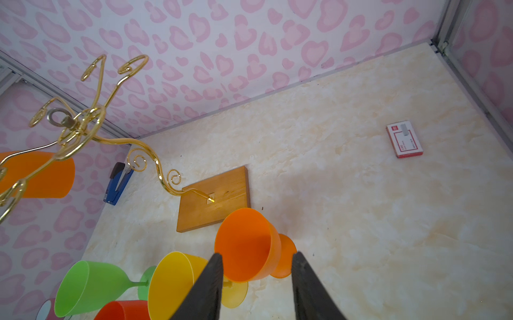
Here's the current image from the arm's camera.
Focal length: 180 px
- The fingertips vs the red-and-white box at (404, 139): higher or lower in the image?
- lower
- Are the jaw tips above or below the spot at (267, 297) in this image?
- above
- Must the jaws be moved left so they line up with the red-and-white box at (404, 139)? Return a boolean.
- false
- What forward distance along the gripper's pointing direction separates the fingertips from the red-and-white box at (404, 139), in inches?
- 10.7 inches
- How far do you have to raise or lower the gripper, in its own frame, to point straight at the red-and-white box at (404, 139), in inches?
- down 1.3 inches
